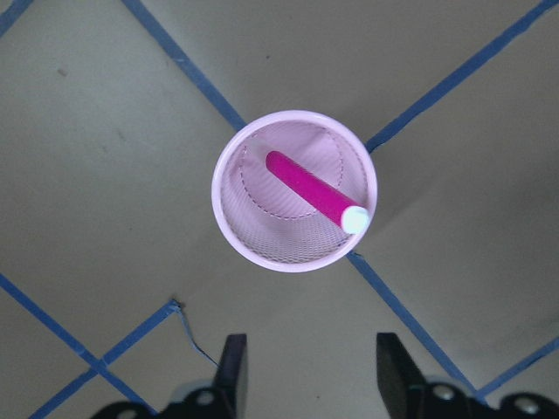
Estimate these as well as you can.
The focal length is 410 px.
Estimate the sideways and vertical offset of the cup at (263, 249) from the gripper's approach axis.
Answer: The sideways and vertical offset from the gripper's axis to the cup at (263, 249) is 2.3 cm to the left and 2.4 cm up.
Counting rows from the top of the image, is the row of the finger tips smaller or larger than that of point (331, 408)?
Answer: The row number is smaller for the finger tips.
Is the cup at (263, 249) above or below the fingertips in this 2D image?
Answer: In the 2D image, the cup at (263, 249) is above the fingertips.
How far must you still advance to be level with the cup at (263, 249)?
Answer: Projected onto the approach axis, the distance from the fingertips to the cup at (263, 249) comes to 8.9 cm.
